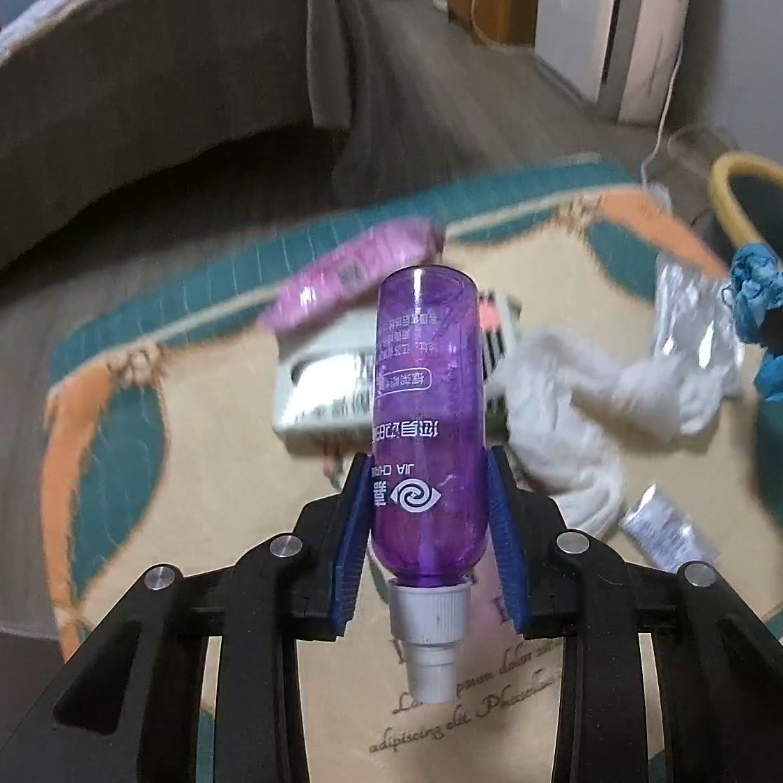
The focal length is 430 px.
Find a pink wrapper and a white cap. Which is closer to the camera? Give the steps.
Pink wrapper: at (355, 267), depth ~ 23.1 cm
White cap: at (429, 616), depth ~ 9.0 cm
Comparison: 9.0 < 23.1
Closer to the camera: white cap
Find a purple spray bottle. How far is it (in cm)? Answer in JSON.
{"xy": [429, 405], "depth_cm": 10.8}
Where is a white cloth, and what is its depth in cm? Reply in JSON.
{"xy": [560, 386], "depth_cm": 19.6}
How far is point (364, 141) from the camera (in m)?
0.613
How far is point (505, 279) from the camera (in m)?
0.263
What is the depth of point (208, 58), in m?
0.448
